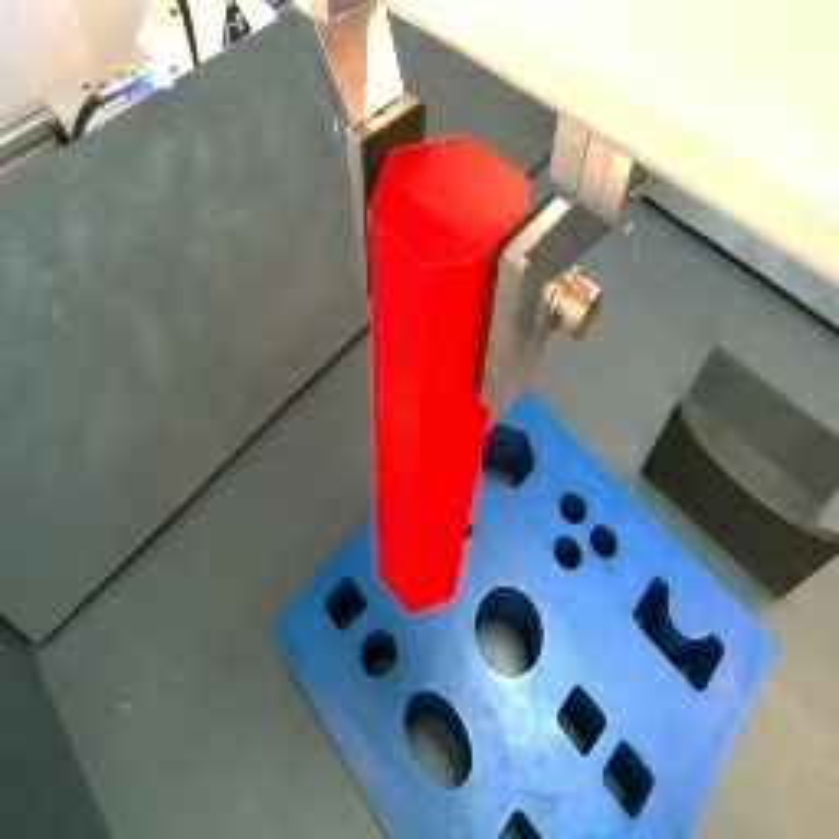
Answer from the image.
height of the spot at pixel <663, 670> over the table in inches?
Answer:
1.9 inches
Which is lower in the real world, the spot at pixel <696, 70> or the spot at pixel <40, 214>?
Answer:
the spot at pixel <40, 214>
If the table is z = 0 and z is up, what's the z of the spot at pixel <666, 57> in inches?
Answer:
13.3 inches
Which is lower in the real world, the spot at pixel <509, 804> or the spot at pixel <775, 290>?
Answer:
the spot at pixel <775, 290>
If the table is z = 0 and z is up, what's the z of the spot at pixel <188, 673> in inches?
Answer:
0.0 inches
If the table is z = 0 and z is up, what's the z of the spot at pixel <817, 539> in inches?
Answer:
2.5 inches
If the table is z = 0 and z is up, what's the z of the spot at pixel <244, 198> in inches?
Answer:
4.0 inches
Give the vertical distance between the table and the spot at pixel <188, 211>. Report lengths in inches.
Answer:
4.3 inches
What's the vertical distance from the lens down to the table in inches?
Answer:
14.7 inches
